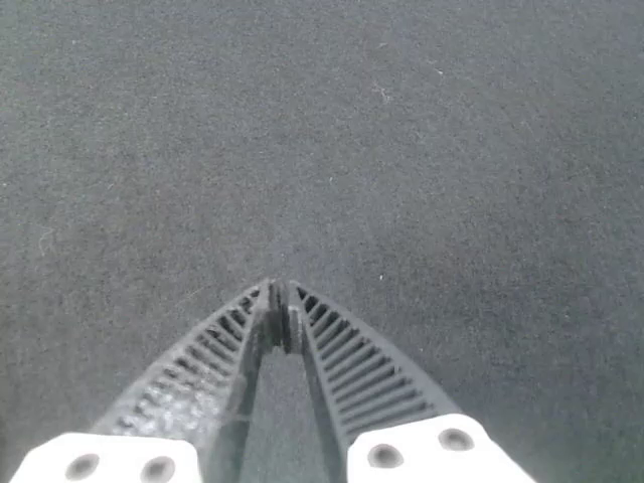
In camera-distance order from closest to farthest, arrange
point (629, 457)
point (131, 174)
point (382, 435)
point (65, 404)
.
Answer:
point (382, 435)
point (629, 457)
point (65, 404)
point (131, 174)

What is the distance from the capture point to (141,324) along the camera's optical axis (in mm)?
183

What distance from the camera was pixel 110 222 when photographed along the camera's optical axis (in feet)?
0.653

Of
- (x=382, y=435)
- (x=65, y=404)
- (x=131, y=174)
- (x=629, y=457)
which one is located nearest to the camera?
(x=382, y=435)

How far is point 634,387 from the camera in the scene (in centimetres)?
16.0

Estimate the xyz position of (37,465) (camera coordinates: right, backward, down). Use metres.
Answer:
(-0.044, -0.072, 0.036)

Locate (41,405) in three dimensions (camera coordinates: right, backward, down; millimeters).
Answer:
(-105, -176, 65)

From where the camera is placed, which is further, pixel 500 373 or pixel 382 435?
pixel 500 373

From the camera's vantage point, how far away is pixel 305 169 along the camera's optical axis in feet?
0.657

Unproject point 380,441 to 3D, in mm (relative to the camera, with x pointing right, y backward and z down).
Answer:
(11, -76, 34)

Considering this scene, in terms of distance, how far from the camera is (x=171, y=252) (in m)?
0.192

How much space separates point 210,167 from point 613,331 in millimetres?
172

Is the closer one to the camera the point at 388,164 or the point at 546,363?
the point at 546,363

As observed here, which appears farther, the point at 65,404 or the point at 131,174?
the point at 131,174

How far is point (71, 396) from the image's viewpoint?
0.577 feet

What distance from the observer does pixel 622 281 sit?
6.79 inches

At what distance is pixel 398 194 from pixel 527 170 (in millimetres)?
54

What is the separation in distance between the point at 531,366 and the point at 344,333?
0.310 ft

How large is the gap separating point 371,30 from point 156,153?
0.388 feet

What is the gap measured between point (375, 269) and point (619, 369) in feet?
0.303

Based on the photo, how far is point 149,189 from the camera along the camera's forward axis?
0.666 ft

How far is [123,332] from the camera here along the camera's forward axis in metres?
0.182

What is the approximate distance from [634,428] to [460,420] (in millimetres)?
118
